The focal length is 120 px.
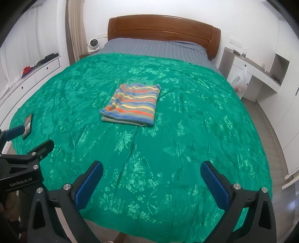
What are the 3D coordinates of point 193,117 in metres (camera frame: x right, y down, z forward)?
(0.167, -0.041, 0.427)

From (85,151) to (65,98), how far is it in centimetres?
39.3

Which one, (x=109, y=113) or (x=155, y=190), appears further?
(x=109, y=113)

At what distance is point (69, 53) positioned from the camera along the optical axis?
1487 millimetres

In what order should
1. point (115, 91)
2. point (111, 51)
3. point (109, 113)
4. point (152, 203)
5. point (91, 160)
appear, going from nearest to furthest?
point (152, 203)
point (91, 160)
point (109, 113)
point (115, 91)
point (111, 51)

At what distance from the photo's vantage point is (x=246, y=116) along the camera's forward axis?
0.469m

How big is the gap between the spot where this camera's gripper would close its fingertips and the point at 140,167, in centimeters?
17.6

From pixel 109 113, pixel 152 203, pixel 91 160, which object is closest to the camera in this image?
pixel 152 203

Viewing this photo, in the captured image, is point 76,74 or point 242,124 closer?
point 242,124

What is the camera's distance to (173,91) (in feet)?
1.774

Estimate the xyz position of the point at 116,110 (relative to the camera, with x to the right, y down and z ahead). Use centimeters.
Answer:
(-12.3, -6.5, 39.2)

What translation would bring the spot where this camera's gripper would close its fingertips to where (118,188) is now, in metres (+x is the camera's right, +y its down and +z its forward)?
(-0.082, 0.114, 0.119)

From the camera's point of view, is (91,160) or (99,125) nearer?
(91,160)

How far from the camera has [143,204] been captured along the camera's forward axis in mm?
229

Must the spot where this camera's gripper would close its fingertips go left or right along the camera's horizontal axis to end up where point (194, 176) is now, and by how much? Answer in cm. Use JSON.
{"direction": "right", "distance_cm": 11.7}

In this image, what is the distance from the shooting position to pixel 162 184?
0.263m

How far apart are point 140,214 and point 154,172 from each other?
4.53 inches

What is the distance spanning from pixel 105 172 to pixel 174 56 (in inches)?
51.59

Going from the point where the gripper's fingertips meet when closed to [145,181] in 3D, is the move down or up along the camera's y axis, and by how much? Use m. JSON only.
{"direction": "down", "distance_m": 0.096}

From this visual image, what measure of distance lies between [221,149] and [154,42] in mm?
1578

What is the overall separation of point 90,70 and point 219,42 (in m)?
1.822

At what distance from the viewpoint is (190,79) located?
66.1cm

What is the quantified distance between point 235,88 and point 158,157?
1.728m

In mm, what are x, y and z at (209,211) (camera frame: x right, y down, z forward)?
(158, 226, 219)

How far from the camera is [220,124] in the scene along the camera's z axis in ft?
1.373

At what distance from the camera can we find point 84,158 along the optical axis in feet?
0.961

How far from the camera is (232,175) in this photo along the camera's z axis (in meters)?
0.282
